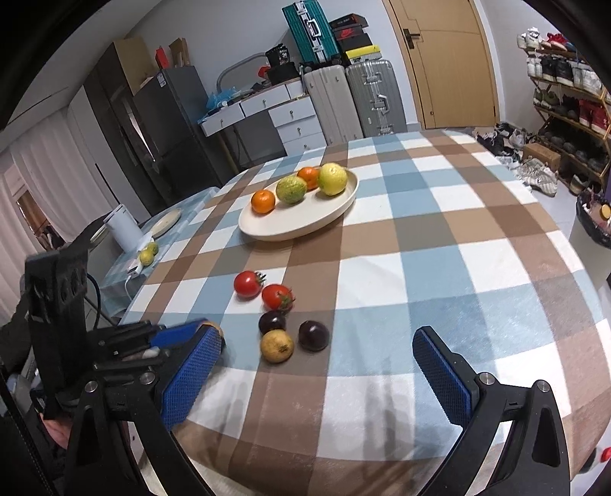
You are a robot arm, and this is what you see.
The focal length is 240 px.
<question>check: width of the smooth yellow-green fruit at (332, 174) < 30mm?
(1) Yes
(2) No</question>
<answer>(2)</answer>
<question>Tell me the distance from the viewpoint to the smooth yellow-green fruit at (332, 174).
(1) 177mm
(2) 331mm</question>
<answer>(2)</answer>
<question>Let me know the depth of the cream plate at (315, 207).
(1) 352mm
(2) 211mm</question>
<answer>(1)</answer>
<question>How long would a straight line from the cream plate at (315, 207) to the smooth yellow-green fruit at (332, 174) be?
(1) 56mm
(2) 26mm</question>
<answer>(1)</answer>
